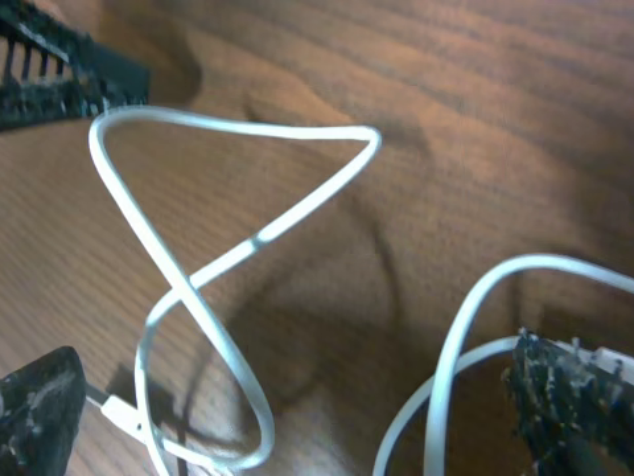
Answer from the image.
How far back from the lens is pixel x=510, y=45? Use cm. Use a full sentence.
Seen from the camera, pixel x=510, y=45 lies at a depth of 14.2 cm.
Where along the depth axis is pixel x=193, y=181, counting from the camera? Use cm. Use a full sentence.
The estimated depth of pixel x=193, y=181 from the camera is 15.7 cm.
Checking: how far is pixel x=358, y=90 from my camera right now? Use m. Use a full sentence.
The distance from the camera to pixel x=358, y=90 is 0.151 m.
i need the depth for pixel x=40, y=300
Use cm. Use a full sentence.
Pixel x=40, y=300 is at a depth of 15.9 cm.
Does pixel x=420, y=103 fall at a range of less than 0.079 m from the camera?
nope
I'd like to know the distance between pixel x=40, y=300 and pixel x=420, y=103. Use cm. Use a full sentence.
Between pixel x=40, y=300 and pixel x=420, y=103, the distance is 15.9 cm.
